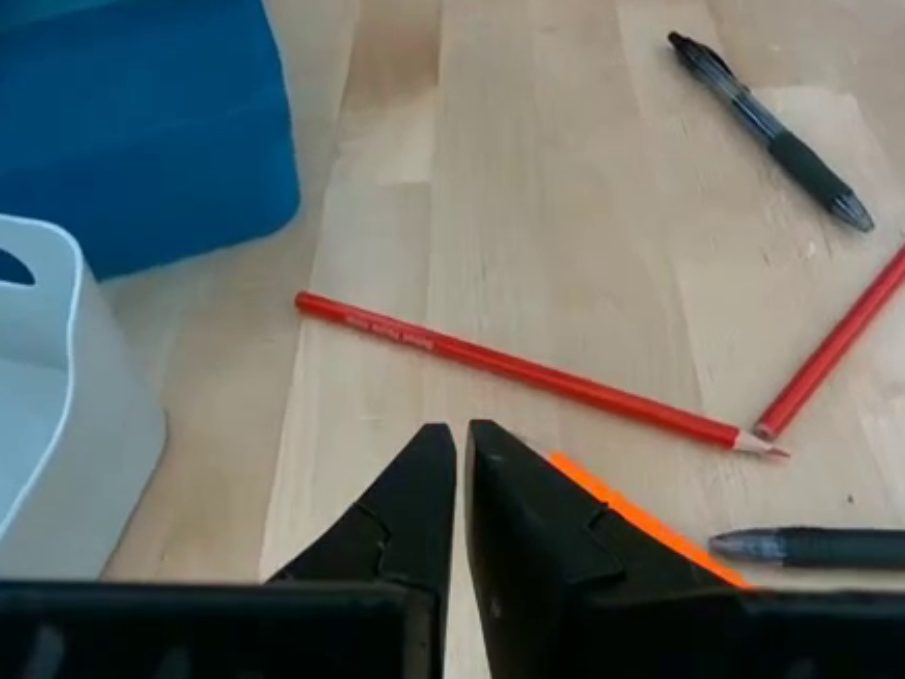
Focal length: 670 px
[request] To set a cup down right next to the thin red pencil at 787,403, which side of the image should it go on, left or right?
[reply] right
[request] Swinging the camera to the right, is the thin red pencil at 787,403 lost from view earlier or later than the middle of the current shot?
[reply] later
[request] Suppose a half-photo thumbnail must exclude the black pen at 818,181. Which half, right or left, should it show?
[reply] left
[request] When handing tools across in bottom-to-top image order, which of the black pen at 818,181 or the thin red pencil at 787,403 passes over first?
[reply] the thin red pencil
